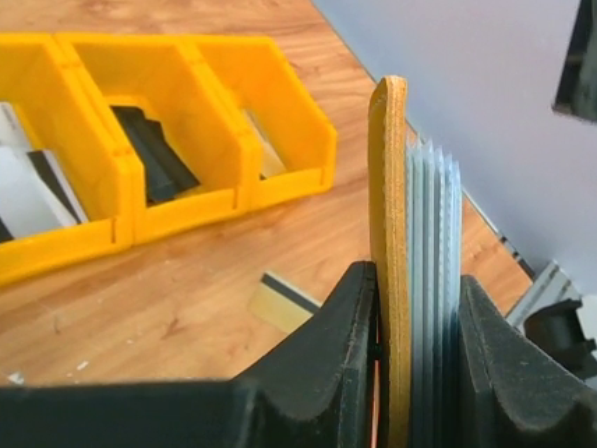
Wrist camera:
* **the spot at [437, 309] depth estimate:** 111 mm
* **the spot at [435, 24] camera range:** 908 mm
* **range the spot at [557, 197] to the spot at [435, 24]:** 329 mm
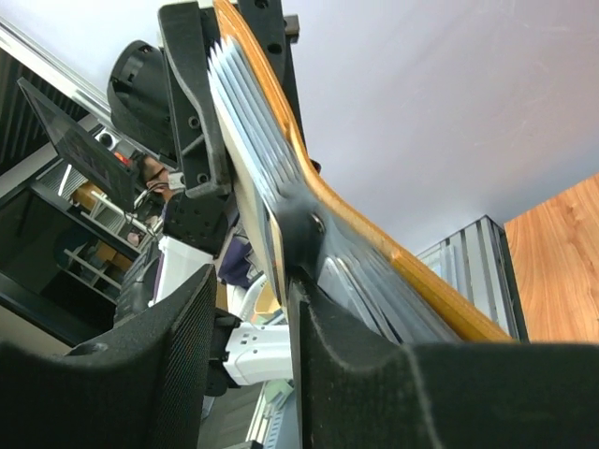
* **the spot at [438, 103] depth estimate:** 576 mm
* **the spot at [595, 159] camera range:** 574 mm
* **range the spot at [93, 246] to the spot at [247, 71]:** 4754 mm
